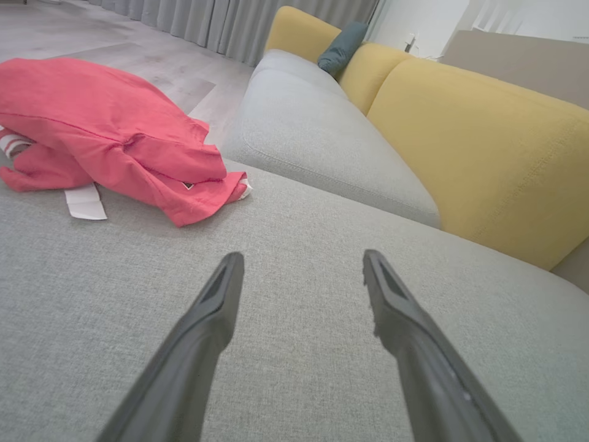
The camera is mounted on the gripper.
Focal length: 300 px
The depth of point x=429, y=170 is 36.8 inches.
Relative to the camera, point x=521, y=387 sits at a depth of 10.5 inches.
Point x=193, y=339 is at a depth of 2.7 inches.
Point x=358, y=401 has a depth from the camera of 8.1 inches.
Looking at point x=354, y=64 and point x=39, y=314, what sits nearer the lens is point x=39, y=314.
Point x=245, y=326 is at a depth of 8.7 inches.
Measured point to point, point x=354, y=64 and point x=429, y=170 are 59.5 inches apart.
